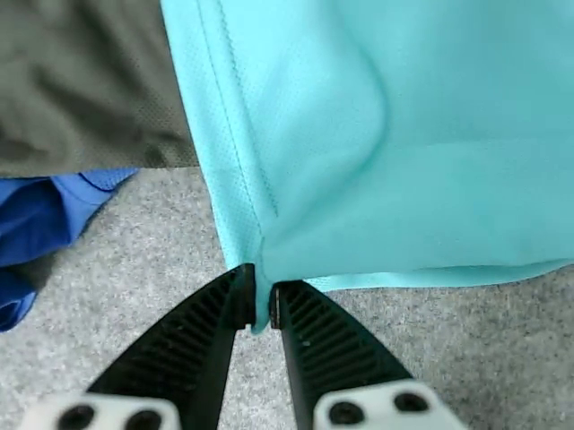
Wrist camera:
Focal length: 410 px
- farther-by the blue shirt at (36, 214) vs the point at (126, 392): 7 cm.
